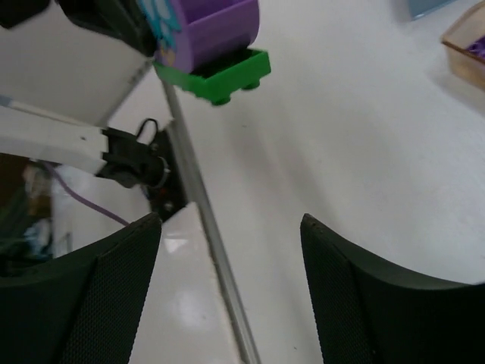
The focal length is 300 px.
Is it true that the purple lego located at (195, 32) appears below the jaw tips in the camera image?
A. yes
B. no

B

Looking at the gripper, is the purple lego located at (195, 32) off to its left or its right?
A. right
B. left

B

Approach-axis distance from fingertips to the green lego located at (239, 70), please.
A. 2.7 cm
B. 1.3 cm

A

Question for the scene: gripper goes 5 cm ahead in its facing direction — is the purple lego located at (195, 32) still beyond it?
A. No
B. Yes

A

